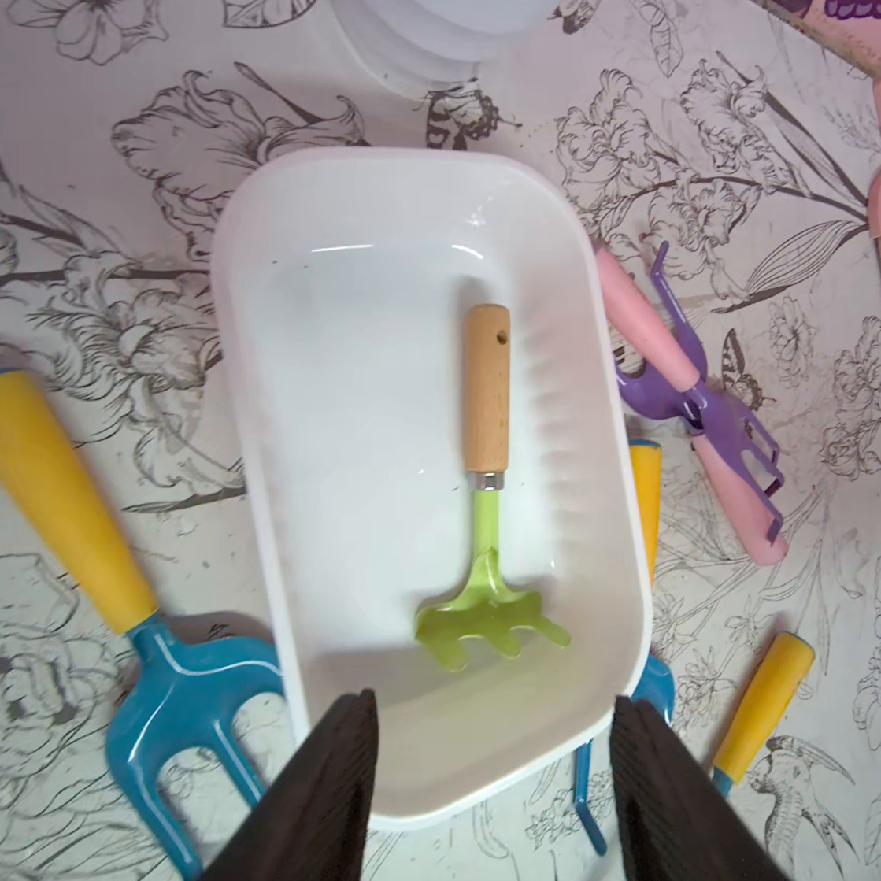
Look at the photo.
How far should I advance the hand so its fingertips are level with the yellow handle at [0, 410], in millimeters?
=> 108 mm ahead.
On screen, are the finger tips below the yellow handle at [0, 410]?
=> Yep.
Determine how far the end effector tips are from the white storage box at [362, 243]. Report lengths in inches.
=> My estimate: 8.8 in.
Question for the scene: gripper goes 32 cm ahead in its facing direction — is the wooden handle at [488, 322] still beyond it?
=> Nope
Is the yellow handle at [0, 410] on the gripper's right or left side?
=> left
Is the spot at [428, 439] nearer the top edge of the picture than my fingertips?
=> Yep.
